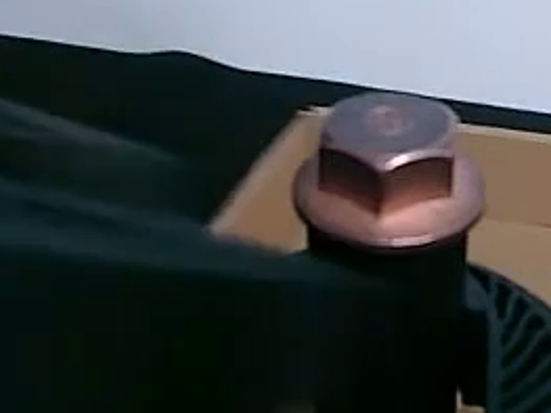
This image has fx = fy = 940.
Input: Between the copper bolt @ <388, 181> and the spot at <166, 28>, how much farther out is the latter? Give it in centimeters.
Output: 46.4 centimetres.
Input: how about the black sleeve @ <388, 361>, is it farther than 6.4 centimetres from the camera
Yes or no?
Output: Yes.
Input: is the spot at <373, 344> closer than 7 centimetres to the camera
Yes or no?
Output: No.
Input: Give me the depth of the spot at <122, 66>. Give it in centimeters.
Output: 55.5 centimetres.
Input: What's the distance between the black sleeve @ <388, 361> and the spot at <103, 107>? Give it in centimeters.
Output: 41.7 centimetres.
